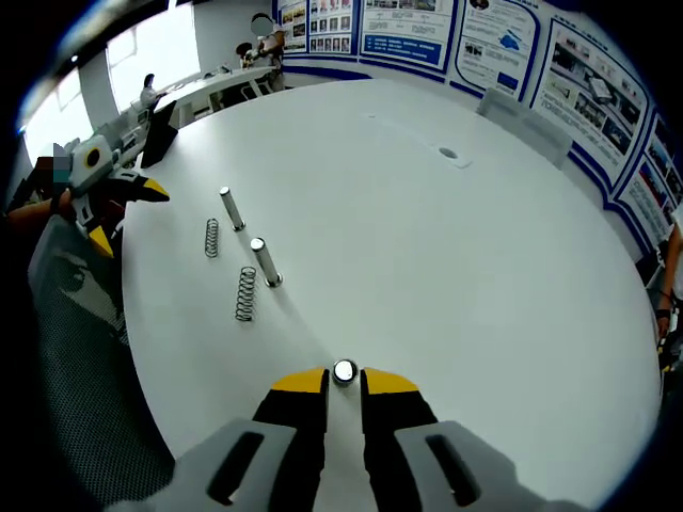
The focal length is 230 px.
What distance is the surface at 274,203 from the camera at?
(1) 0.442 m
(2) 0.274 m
(2)
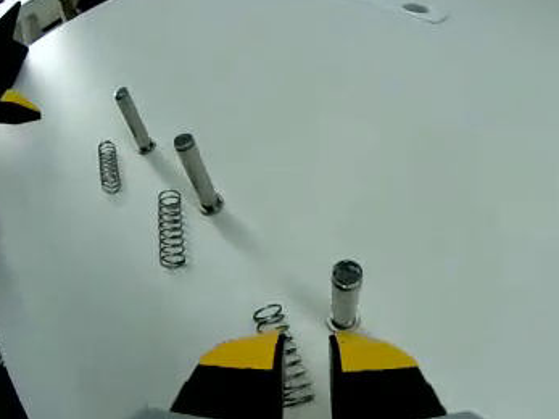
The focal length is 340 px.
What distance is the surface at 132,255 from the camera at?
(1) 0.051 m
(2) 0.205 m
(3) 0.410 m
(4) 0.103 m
(2)
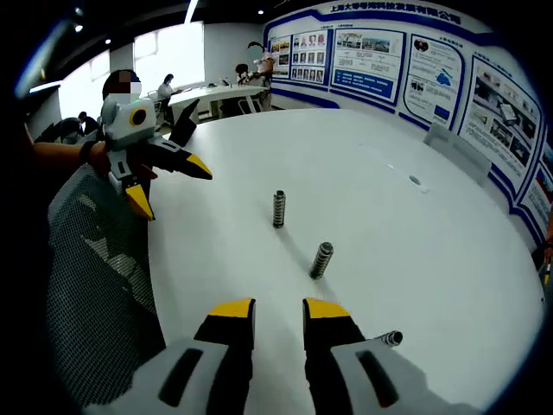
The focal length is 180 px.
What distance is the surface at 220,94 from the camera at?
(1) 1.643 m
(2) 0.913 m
(1)
